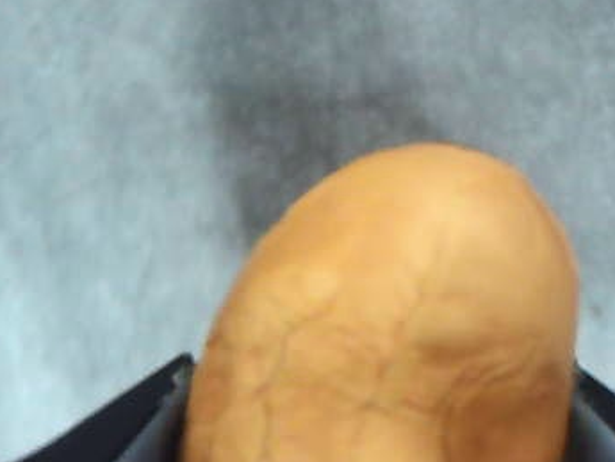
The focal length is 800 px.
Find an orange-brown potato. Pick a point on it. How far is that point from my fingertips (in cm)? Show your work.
Where the fingertips would meet: at (378, 373), depth ≈ 13.4 cm
Orange-brown potato: at (378, 404), depth ≈ 9.1 cm
Forward = object depth − fingertip depth = 9.1 − 13.4 = -4.3 cm
Right of the fingertips ≈ 0.0 cm
Down from the fingertips ≈ -0.5 cm
Straight-line distance = √(forward² + right² + down²) = √((-4.3)² + 0.0² + (-0.5)²) = 4.3 cm
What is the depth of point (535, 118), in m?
0.145
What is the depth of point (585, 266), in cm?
14.9
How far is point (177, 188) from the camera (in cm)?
15.5
